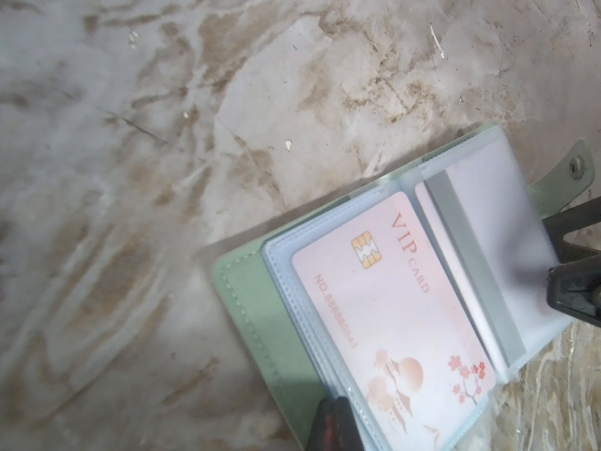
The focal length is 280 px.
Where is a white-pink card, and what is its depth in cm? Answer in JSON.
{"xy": [372, 273], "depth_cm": 10.1}
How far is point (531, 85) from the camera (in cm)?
18.2
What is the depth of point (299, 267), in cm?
9.3
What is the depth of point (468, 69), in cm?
15.9
